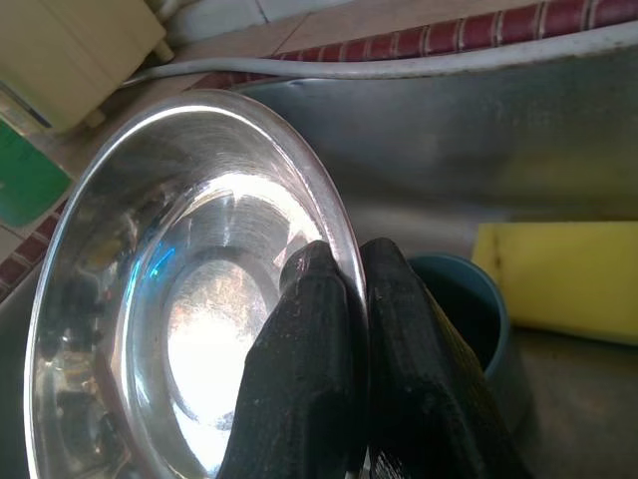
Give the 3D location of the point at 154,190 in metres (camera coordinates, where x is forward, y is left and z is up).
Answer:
(0.164, 0.068, 0.018)

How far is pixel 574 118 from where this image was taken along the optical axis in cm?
18.7

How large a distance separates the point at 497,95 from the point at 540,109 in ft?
0.068

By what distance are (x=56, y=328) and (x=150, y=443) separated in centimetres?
6.2

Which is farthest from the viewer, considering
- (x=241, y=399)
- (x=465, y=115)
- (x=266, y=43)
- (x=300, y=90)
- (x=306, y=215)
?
(x=266, y=43)

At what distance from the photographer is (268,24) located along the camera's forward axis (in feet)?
1.162

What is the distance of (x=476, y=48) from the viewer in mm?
201

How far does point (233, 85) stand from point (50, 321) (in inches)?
8.68

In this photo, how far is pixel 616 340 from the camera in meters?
0.226

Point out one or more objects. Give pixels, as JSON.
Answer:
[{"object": "dark teal cup", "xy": [470, 299]}]

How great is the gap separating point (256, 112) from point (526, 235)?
0.733 ft

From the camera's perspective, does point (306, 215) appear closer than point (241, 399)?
No

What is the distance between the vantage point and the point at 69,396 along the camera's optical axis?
0.166m

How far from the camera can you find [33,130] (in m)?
0.345

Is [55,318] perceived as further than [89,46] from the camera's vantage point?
No

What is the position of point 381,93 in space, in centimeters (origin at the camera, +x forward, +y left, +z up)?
(23.4, -3.6, 8.1)

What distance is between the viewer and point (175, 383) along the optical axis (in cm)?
16.2

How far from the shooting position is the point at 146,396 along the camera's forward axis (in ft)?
0.552
